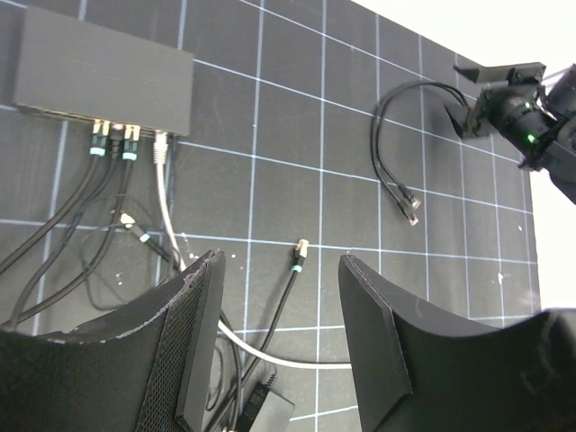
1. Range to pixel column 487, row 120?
54.8 cm.
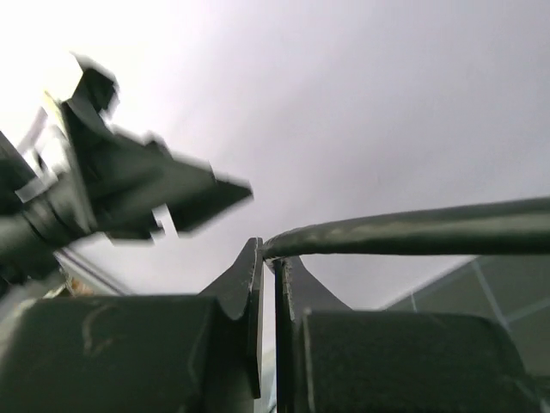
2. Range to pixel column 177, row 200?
21.8 cm.
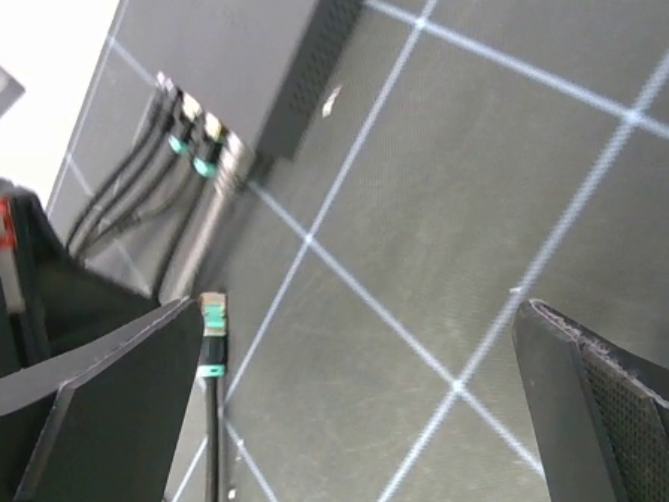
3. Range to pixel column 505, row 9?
21.3 cm.
